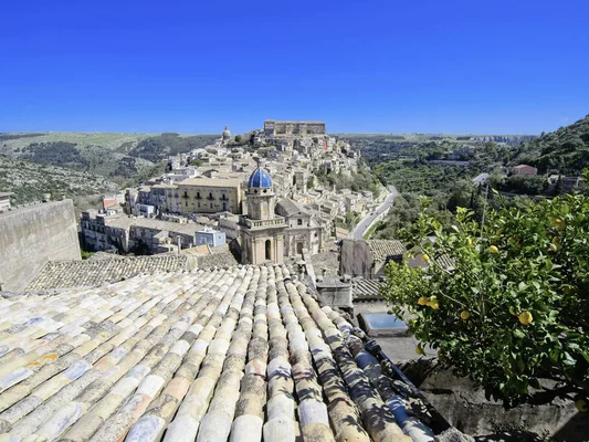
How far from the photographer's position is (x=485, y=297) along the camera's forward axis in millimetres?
2612

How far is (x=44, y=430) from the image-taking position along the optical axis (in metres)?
2.33

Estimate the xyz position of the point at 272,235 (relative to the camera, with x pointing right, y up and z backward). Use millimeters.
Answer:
(-1194, -807, -19695)

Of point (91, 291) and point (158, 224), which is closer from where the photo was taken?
point (91, 291)

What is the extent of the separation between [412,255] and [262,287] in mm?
4606

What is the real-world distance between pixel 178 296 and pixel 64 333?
2.25m

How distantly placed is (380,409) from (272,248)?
17275 millimetres

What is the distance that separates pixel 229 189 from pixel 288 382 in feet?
166

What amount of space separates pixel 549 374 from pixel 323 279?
20.9 feet

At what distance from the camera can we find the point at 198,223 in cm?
4891

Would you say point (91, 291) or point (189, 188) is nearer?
point (91, 291)

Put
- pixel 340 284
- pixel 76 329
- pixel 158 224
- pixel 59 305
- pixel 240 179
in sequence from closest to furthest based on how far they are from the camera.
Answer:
pixel 76 329, pixel 59 305, pixel 340 284, pixel 158 224, pixel 240 179

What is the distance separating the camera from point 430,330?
302 cm

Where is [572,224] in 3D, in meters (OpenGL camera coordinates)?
(2.11, -0.03, -2.72)

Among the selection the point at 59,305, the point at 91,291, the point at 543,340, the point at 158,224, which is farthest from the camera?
the point at 158,224

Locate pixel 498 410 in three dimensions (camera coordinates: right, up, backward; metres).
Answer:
(2.39, -2.22, -4.21)

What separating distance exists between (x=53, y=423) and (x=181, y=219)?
165 feet

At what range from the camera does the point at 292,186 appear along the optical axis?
6408 centimetres

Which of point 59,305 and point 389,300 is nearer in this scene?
point 389,300

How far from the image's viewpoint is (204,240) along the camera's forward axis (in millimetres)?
38979

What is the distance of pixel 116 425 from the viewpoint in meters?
2.42

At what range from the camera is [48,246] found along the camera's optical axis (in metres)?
13.7

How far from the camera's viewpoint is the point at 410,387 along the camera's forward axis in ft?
9.92
